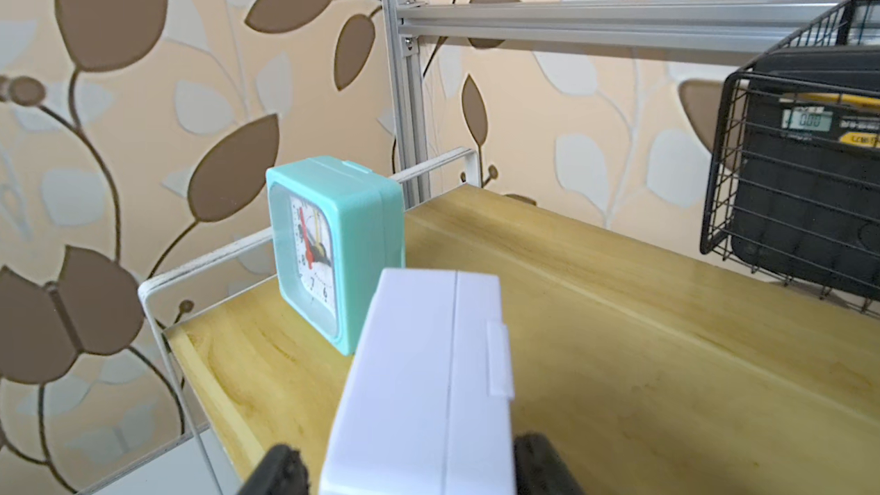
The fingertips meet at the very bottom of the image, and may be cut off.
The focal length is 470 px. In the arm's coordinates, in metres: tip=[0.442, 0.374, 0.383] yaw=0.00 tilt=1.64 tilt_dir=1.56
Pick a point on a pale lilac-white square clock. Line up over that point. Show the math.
Pale lilac-white square clock: at (432, 373)
Going straight down, the gripper lands at: (404, 471)
Offset right in the image ≈ 0.007 m
Offset up in the image ≈ 0.003 m
Image right, in the arm's axes = (cos(yaw), sin(yaw)) = (cos(0.00), sin(0.00)) = (1.000, 0.000)
Image up, in the arm's axes = (-sin(yaw), cos(yaw)) = (0.000, 1.000)
Move = offset right × image right + offset up × image up = 0.007 × (1.000, 0.000) + 0.003 × (0.000, 1.000) = (0.007, 0.003) m
Target = tip + move = (0.442, 0.374) + (0.007, 0.003) = (0.449, 0.377) m
Length of the move = √(0.007² + 0.003²) = 0.008 m
Lined up already (within 0.02 m)? 0.008 < 0.02, so yes
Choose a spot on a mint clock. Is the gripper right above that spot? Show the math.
Mint clock: at (336, 244)
Going straight down, the gripper lands at: (404, 471)
Offset right in the image ≈ -0.024 m
Offset up in the image ≈ 0.081 m
Image right, in the arm's axes = (cos(yaw), sin(yaw)) = (cos(0.00), sin(0.00)) = (1.000, 0.000)
Image up, in the arm's axes = (-sin(yaw), cos(yaw)) = (0.000, 1.000)
Move = offset right × image right + offset up × image up = -0.024 × (1.000, 0.000) + 0.081 × (0.000, 1.000) = (-0.024, 0.081) m
Target = tip + move = (0.442, 0.374) + (-0.024, 0.081) = (0.418, 0.455) m
Length of the move = √((-0.024)² + 0.081²) = 0.084 m
Lined up (within 0.02 m)? 0.084 ≥ 0.02, so no
